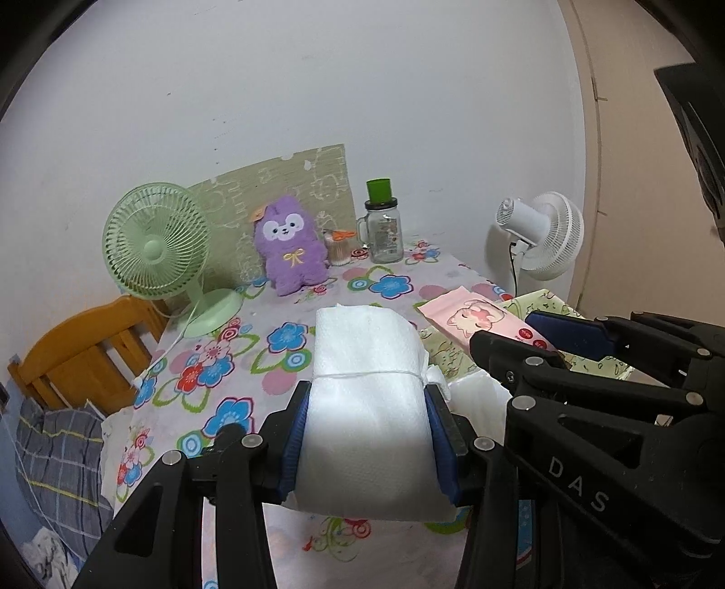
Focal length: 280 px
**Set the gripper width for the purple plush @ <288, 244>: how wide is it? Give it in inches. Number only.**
4.9

